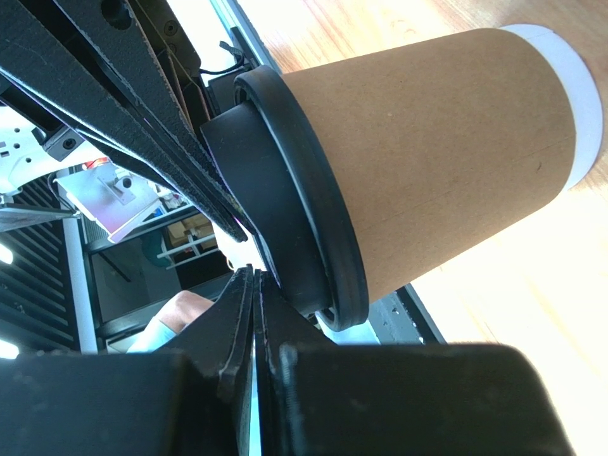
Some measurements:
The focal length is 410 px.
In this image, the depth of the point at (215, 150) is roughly 108 millimeters.
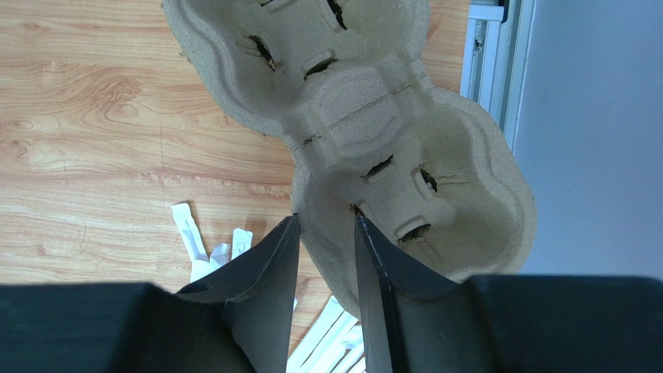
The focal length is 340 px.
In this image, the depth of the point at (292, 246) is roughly 115 millimeters.
